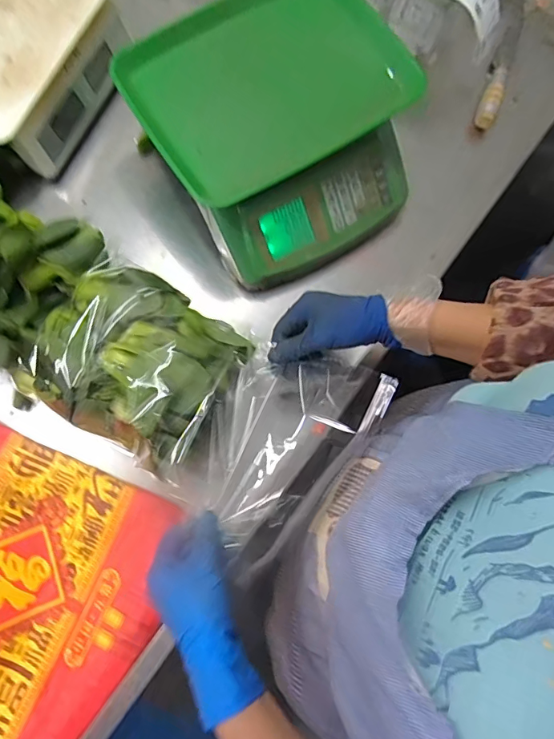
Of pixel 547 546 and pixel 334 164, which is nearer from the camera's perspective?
pixel 547 546

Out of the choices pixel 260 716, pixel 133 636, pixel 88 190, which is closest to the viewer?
pixel 260 716

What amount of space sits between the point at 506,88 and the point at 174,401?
0.620 meters

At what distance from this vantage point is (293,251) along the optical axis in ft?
1.796

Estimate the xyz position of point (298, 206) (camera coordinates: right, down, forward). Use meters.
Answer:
(0.020, -0.182, 0.532)

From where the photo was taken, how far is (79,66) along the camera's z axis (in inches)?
21.34

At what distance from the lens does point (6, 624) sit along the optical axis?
17.27 inches

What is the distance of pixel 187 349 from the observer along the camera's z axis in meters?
0.450

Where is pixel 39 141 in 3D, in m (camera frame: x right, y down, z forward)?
(-0.280, -0.266, 0.519)

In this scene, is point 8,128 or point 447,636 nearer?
point 447,636

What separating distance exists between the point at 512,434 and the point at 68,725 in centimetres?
46.9

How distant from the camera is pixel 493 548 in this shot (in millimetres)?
242

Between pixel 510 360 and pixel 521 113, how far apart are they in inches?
18.21

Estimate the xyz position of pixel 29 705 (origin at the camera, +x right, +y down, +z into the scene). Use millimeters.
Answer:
(-243, 328, 419)

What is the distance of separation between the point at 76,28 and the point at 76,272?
11.25 inches

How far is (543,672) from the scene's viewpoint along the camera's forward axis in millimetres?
196

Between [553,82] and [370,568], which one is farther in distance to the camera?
[553,82]

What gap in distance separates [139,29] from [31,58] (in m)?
0.233

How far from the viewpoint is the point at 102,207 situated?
56.8 cm

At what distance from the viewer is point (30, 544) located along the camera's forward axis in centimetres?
46.3

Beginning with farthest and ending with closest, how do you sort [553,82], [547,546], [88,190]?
[553,82] → [88,190] → [547,546]

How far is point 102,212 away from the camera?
22.15 inches

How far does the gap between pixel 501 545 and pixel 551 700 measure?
0.065 meters
